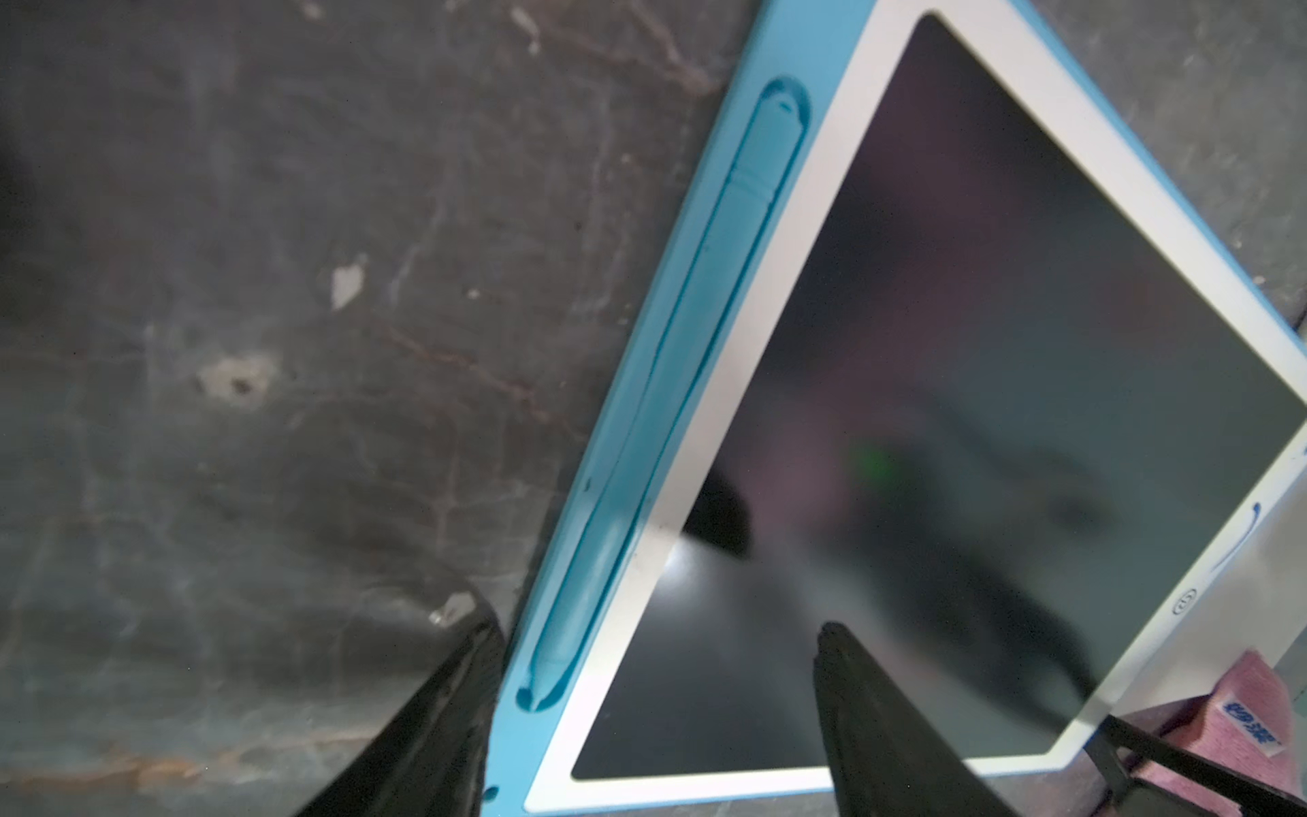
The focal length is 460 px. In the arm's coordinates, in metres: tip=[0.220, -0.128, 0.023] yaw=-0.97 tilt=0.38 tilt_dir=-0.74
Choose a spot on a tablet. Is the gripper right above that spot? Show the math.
Tablet: pixel (990, 353)
Spot straight below the gripper: (642, 624)
Gap right in the image ≈ 0.083 m
Gap up in the image ≈ 0.052 m
Image right, in the arm's axes = (cos(yaw), sin(yaw)) = (cos(-0.97), sin(-0.97)) = (0.565, -0.825)
Image up, in the arm's axes = (-sin(yaw), cos(yaw)) = (0.825, 0.565)
Move = gap right × image right + gap up × image up = 0.083 × (0.565, -0.825) + 0.052 × (0.825, 0.565) = (0.090, -0.039) m
Target = tip + move = (0.220, -0.128) + (0.090, -0.039) = (0.310, -0.167) m
Distance to move = √(0.090² + (-0.039)²) = 0.098 m
Lined up (within 0.02 m)? 0.098 ≥ 0.02, so no
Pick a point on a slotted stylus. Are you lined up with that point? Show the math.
Slotted stylus: pixel (683, 350)
Spot straight below the gripper: (642, 624)
Gap right in the image ≈ 0.010 m
Gap up in the image ≈ 0.059 m
Image right, in the arm's axes = (cos(yaw), sin(yaw)) = (cos(-0.97), sin(-0.97)) = (0.565, -0.825)
Image up, in the arm's axes = (-sin(yaw), cos(yaw)) = (0.825, 0.565)
Move = gap right × image right + gap up × image up = 0.010 × (0.565, -0.825) + 0.059 × (0.825, 0.565) = (0.054, 0.025) m
Target = tip + move = (0.220, -0.128) + (0.054, 0.025) = (0.274, -0.103) m
Distance to move = √(0.054² + 0.025²) = 0.060 m
Lined up (within 0.02 m)? 0.060 ≥ 0.02, so no
